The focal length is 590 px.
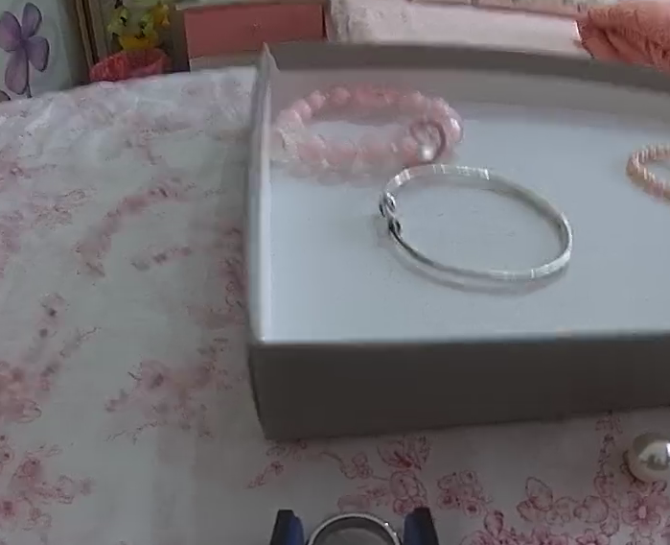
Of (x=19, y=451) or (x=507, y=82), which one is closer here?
(x=19, y=451)

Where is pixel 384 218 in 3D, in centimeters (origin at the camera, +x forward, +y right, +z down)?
(21.4, 1.8, -2.0)

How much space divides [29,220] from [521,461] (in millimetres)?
214

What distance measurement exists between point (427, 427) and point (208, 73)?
0.285 meters

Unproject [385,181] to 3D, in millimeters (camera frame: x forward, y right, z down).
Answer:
(237, 20, -37)

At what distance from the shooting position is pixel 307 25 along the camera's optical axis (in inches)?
69.20

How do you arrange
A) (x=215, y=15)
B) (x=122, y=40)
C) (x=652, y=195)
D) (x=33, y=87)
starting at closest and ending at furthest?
(x=652, y=195)
(x=33, y=87)
(x=215, y=15)
(x=122, y=40)

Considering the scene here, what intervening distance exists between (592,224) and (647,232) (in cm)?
2.5

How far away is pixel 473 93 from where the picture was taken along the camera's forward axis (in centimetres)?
29.5

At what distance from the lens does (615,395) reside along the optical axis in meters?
0.142

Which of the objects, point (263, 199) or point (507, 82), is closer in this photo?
point (263, 199)

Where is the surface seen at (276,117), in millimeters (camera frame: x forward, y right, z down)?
(266, -27, -72)

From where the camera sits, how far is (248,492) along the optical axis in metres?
0.133

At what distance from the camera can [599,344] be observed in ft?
0.413

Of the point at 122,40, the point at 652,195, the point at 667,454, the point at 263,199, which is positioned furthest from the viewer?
the point at 122,40

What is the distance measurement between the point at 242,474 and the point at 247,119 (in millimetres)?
202

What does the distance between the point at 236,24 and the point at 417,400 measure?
1836mm

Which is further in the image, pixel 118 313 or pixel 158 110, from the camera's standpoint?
pixel 158 110

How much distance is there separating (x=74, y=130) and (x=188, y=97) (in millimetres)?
67

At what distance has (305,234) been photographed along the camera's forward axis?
0.209 m

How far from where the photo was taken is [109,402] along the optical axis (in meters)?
0.154

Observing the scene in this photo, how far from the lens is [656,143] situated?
28.3cm

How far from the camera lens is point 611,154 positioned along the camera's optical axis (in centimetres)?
26.7
